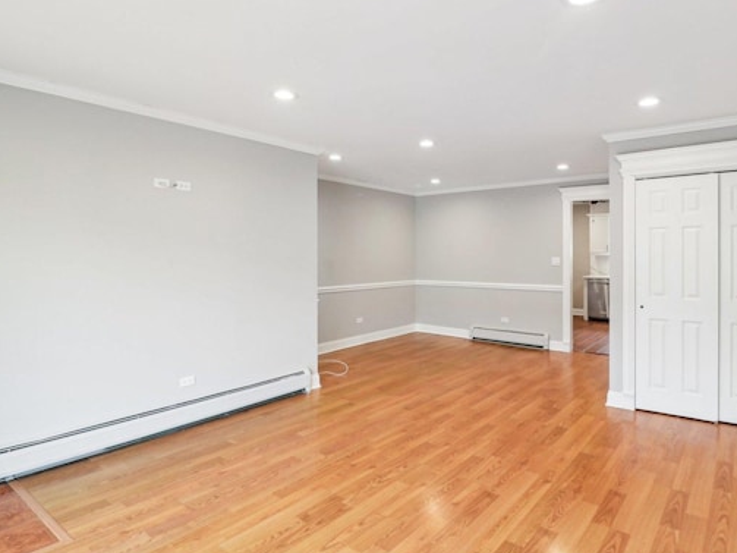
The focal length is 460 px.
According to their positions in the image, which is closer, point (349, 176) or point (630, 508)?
point (630, 508)

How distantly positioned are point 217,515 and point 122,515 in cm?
51

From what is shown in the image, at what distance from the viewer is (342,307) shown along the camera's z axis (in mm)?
6823

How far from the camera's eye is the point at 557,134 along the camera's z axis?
4.04 meters

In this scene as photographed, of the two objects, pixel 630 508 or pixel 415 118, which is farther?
pixel 415 118

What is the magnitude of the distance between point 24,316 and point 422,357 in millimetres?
4330

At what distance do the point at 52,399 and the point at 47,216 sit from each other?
1179 millimetres

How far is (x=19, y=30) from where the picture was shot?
244cm

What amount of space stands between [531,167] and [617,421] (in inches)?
128

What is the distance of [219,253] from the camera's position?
4029 mm

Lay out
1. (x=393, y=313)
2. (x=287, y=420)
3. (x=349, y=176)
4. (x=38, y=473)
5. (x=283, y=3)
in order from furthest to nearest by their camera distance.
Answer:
(x=393, y=313) > (x=349, y=176) > (x=287, y=420) > (x=38, y=473) > (x=283, y=3)

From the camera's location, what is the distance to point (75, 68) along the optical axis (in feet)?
9.43

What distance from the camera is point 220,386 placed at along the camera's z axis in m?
4.07

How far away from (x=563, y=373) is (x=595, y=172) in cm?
267

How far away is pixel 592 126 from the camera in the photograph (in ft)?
12.3

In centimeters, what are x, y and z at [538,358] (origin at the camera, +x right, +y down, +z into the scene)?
(227, 109, 599)

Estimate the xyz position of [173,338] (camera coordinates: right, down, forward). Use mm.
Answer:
(-1501, 479, 3757)

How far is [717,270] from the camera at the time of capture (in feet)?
11.6

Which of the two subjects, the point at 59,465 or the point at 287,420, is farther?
the point at 287,420

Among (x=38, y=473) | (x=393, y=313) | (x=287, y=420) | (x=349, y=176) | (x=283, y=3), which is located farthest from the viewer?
(x=393, y=313)

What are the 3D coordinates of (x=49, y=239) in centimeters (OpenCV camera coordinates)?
(-203, -23, 316)

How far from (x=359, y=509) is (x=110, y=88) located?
3.05 meters

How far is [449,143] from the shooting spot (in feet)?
14.6
